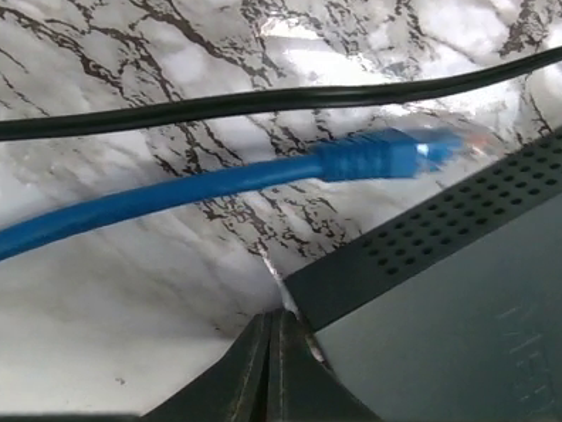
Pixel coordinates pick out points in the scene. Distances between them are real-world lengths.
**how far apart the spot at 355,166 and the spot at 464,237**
The distance separating the spot at 355,166 and the spot at 464,237 is roughly 0.031 m.

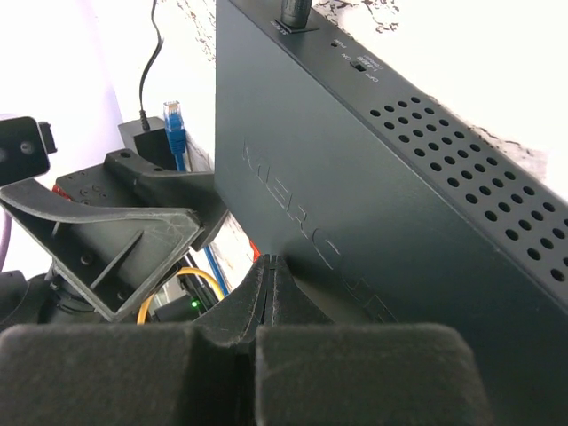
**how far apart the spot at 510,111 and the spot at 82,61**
The distance separating the spot at 510,111 and the spot at 82,61 is roughly 0.527 m.

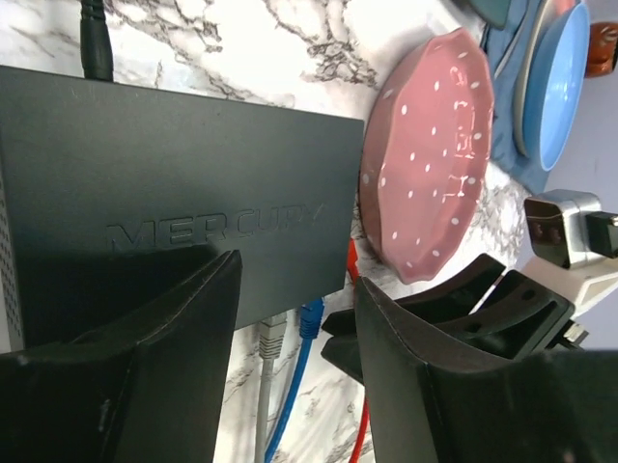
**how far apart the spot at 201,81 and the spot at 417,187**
The distance separating the spot at 201,81 and the spot at 417,187 is roughly 0.198 m.

